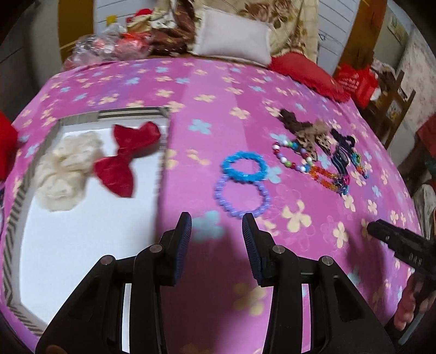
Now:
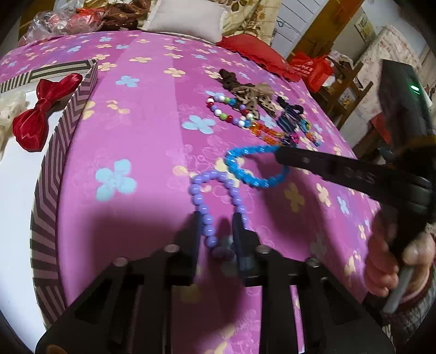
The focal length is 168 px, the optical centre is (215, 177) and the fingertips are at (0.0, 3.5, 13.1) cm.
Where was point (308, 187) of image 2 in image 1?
[354, 224]
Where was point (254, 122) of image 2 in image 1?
[313, 165]
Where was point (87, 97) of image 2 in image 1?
[166, 144]
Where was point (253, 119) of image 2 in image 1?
[312, 162]
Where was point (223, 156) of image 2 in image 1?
[288, 204]
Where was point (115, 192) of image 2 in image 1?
[209, 237]
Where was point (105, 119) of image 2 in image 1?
[189, 170]
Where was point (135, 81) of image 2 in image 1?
[207, 127]
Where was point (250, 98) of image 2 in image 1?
[309, 139]
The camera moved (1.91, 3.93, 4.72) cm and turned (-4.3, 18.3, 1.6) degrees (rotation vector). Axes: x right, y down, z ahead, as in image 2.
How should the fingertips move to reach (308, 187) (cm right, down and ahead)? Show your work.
In image 1: (354, 224)
Lens distortion: too large to triangulate
Estimated depth ≈ 21.9 cm
Right of the camera ≈ 13.7 cm
Down from the camera ≈ 1.4 cm
Offset = (right, down, depth) − fingertips = (13.7, 1.4, 21.9) − (0.0, 3.5, 13.1) = (13.7, -2.1, 8.8) cm
Between the fingers? no
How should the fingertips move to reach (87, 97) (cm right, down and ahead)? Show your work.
In image 1: (166, 144)
Lens distortion: too large to triangulate
Estimated depth ≈ 14.0 cm
Right of the camera ≈ -15.3 cm
Down from the camera ≈ -9.7 cm
Offset = (right, down, depth) − fingertips = (-15.3, -9.7, 14.0) − (0.0, 3.5, 13.1) = (-15.3, -13.2, 0.9) cm
Between the fingers? no
